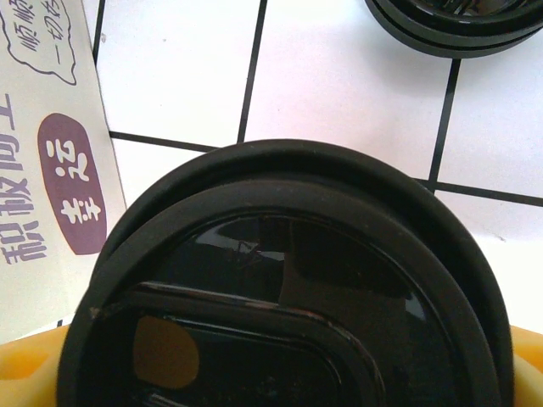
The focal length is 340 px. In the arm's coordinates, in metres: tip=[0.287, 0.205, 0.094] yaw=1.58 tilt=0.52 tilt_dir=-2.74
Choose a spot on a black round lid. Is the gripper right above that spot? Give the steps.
Black round lid: at (280, 298)
Going straight down, the gripper lands at: (278, 330)
Error right in the picture ≈ 0.008 m
Error up in the picture ≈ 0.018 m
Picture right, in the arm's axes = (cos(yaw), sin(yaw)) = (cos(1.58), sin(1.58)) = (-0.009, 1.000)
Picture up, in the arm's axes = (-sin(yaw), cos(yaw)) = (-1.000, -0.009)
Move = error right * picture right + error up * picture up = 0.008 * (-0.009, 1.000) + 0.018 * (-1.000, -0.009) = (-0.018, 0.008) m
Goal = tip + move = (0.287, 0.205) + (-0.018, 0.008) = (0.269, 0.213) m
Length of the move = sqrt((-0.018)^2 + 0.008^2) = 0.01970 m
Lined up (within 0.02 m)? 0.01970 < 0.02, so yes
